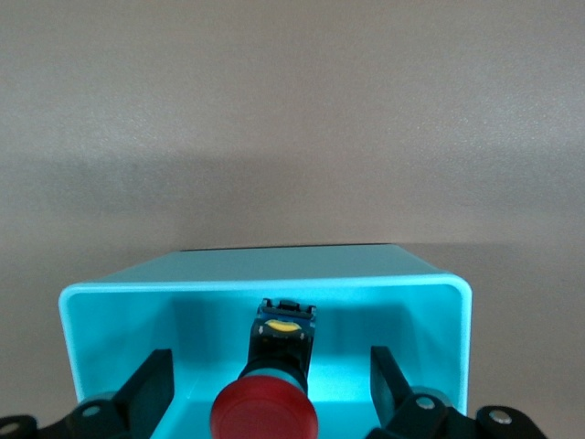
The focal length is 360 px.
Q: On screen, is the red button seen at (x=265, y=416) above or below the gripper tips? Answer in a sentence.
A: In the photo, the red button seen at (x=265, y=416) is below the gripper tips.
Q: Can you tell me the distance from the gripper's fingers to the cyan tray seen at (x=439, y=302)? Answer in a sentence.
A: Distance from the claw tips to the cyan tray seen at (x=439, y=302) is estimated at 78 millimeters.
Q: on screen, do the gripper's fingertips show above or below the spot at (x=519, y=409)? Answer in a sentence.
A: In the 2D image, the gripper's fingertips are above the spot at (x=519, y=409).
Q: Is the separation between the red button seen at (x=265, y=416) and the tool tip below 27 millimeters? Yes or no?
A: no
